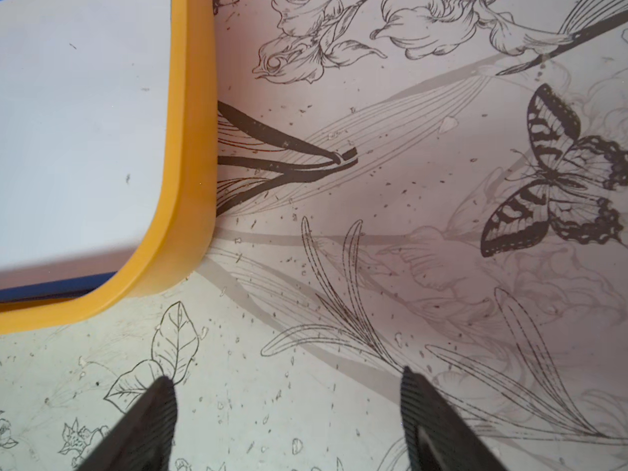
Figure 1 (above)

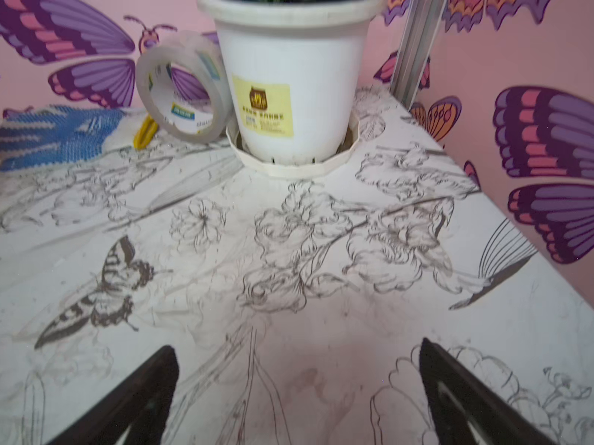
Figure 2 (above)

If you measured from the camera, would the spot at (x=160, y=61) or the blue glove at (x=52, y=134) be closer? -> The spot at (x=160, y=61)
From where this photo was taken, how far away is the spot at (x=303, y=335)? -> 7.0 inches
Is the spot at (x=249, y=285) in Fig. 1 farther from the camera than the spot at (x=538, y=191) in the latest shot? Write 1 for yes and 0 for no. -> 0
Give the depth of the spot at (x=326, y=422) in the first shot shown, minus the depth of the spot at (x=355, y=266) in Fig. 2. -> -1.5 inches
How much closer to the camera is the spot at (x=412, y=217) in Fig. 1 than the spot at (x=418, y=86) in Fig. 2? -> 9.4 inches
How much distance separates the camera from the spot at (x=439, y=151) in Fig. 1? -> 7.4 inches
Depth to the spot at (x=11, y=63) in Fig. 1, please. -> 8.1 inches
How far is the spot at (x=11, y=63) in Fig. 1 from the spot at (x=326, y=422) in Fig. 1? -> 11.4 inches
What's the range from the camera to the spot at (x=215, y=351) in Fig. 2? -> 6.7 inches
